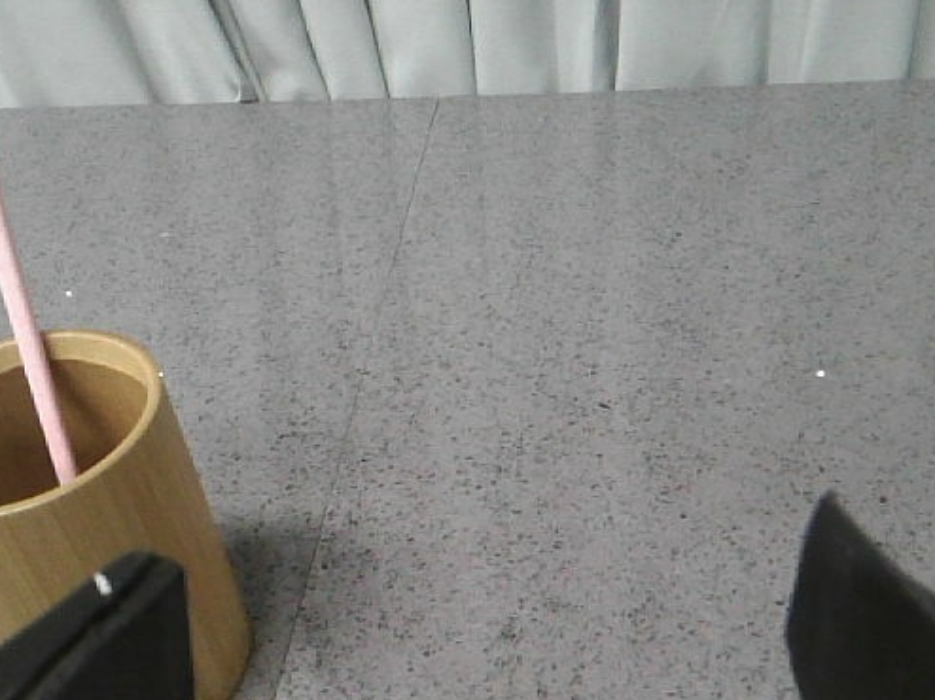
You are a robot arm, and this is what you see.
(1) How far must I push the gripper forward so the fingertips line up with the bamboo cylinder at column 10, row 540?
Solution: 12.0 centimeters
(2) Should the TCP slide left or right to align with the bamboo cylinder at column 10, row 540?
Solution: left
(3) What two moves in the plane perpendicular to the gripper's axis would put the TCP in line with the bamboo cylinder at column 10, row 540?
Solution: left: 12.6 centimeters and down: 6.4 centimeters
